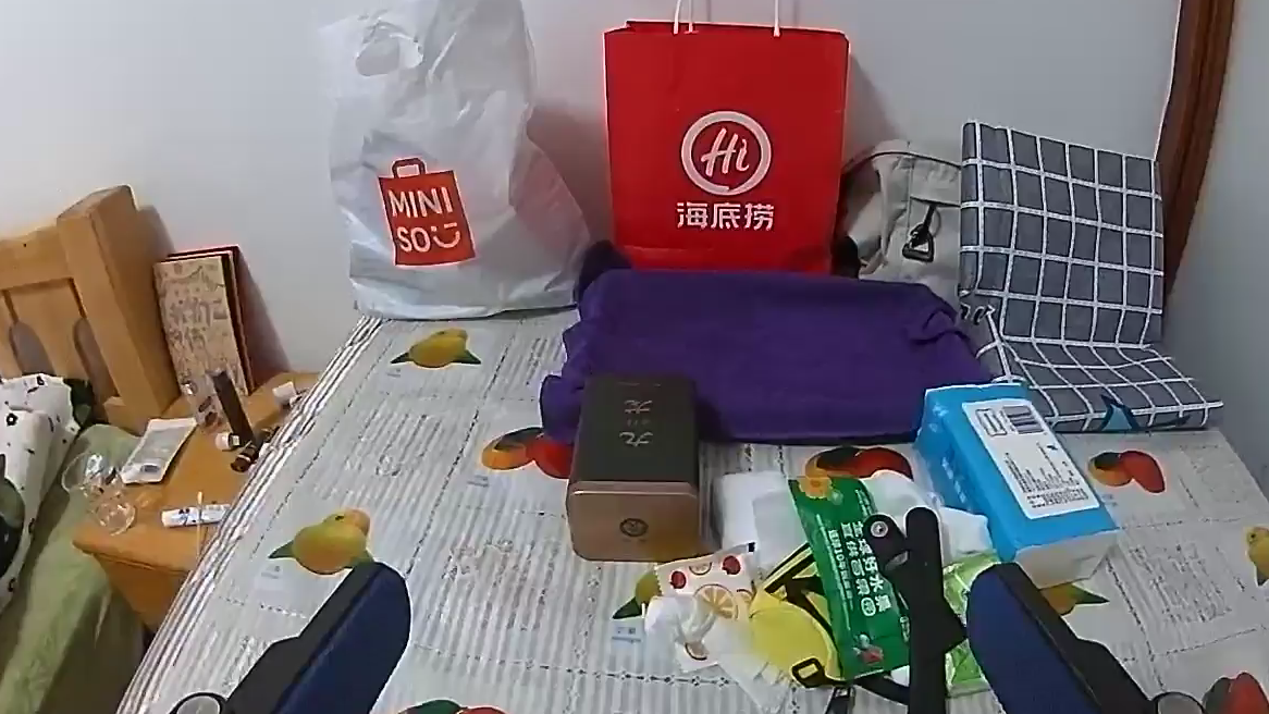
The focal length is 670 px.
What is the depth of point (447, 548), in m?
0.42
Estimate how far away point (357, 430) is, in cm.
51.1
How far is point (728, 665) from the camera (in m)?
0.34
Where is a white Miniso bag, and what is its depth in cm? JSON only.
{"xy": [441, 188], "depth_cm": 54.0}
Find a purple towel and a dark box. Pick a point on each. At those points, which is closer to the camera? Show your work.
Purple towel: at (767, 362), depth ~ 59.8 cm
Dark box: at (637, 482), depth ~ 39.2 cm
Comparison: 39.2 < 59.8
Closer: dark box
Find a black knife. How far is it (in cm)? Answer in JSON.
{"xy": [925, 602], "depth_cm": 35.0}
